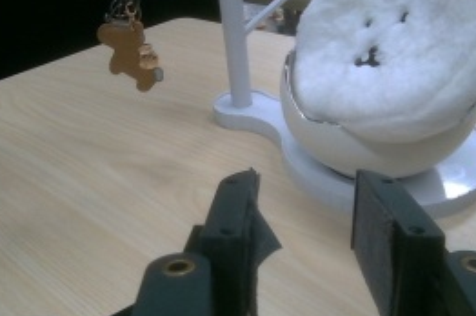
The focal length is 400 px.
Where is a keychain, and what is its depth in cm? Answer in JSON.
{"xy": [122, 29], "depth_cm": 28.7}
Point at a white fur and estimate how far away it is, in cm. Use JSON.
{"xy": [400, 100], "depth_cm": 19.7}
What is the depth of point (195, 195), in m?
0.30
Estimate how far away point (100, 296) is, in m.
0.23
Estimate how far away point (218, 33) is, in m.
0.63
